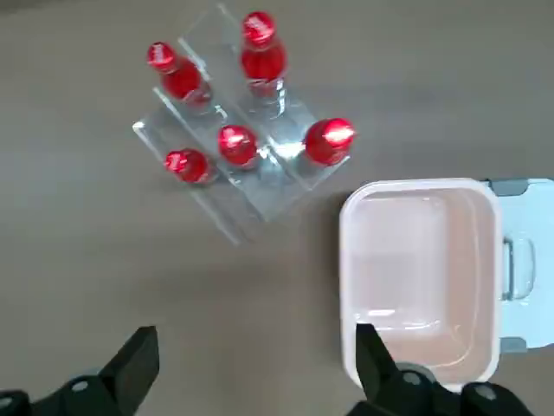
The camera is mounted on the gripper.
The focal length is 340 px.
Input: Tell me the up/down offset of the red Coca-Cola bottle at (264, 55) relative to the end effector's line of sight in the wrist image. Answer in meters.
Output: 0.186 m up
Input: How far ahead of your fingertips is the red Coca-Cola bottle at (264, 55), counting only the way the gripper faces in meters?
Output: about 0.202 m
